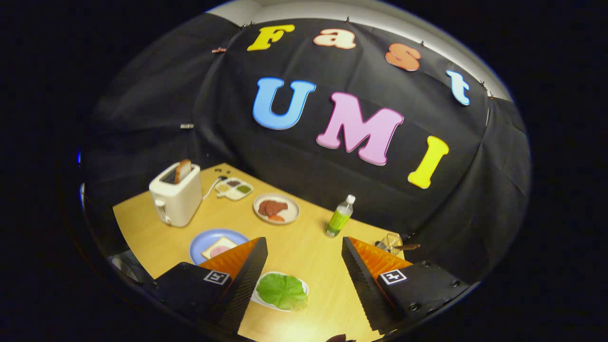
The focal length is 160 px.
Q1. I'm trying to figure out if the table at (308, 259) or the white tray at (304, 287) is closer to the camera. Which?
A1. white tray

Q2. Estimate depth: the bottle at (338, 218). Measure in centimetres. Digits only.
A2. 53.8

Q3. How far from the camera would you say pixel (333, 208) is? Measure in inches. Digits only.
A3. 34.0

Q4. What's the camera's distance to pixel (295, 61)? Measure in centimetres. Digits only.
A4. 58.0

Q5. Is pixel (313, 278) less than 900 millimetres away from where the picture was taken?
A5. Yes

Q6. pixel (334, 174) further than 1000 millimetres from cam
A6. No

